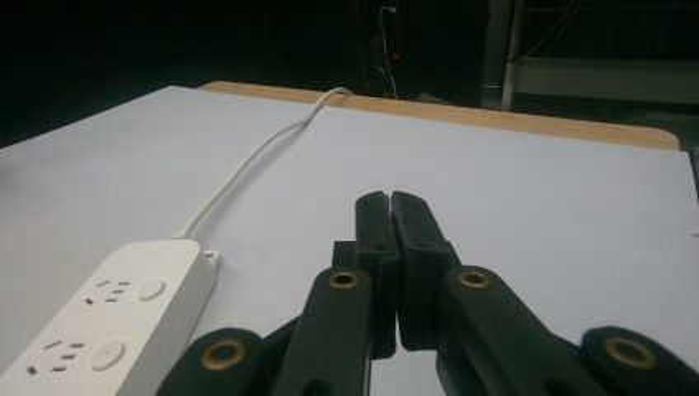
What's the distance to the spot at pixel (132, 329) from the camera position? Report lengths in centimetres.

19.7 centimetres

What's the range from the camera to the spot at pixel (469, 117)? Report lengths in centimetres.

46.7 centimetres

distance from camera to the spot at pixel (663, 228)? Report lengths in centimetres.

26.2 centimetres

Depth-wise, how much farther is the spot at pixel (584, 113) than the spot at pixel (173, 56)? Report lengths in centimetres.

54.9 centimetres

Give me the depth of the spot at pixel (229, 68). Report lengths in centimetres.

140.0 centimetres

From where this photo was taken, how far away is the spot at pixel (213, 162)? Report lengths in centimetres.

42.5 centimetres

